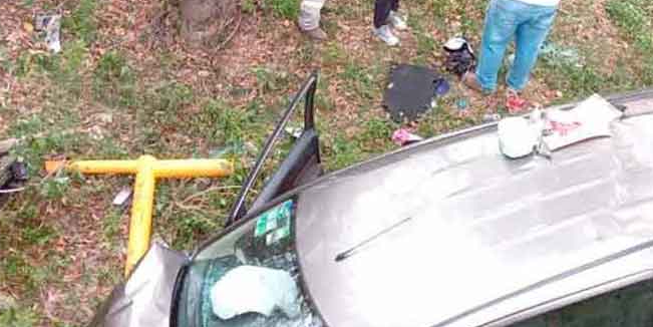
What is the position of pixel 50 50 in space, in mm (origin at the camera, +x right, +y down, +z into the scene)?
(-2123, -864, 6513)

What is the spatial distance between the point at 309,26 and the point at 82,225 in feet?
8.30

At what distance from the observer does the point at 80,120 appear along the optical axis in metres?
6.10

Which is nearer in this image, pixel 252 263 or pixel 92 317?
pixel 252 263

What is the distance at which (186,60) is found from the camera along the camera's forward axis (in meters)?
6.64

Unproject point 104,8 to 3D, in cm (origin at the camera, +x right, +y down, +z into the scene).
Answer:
(-180, -125, 689)

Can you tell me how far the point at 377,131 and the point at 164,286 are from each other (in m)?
2.51

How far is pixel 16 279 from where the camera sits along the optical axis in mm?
5170

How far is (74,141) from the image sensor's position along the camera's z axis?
19.4 feet

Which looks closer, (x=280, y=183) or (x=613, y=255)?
(x=613, y=255)

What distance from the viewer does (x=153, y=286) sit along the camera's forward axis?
14.1 feet

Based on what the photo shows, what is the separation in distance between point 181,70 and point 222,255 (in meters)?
2.65

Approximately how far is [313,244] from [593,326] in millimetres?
1358

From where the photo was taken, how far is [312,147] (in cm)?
497

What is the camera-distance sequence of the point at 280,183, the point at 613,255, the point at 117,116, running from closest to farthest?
the point at 613,255
the point at 280,183
the point at 117,116

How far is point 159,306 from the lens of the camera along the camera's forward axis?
4212 millimetres

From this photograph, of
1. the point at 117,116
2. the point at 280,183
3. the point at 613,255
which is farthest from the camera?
the point at 117,116

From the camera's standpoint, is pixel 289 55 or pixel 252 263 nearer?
pixel 252 263

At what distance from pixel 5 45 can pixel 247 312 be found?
12.0ft

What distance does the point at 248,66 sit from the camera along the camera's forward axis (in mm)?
6685

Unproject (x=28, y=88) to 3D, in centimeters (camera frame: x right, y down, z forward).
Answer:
(-220, -55, 624)

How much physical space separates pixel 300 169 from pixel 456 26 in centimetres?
303

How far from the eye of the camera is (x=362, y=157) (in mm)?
6083
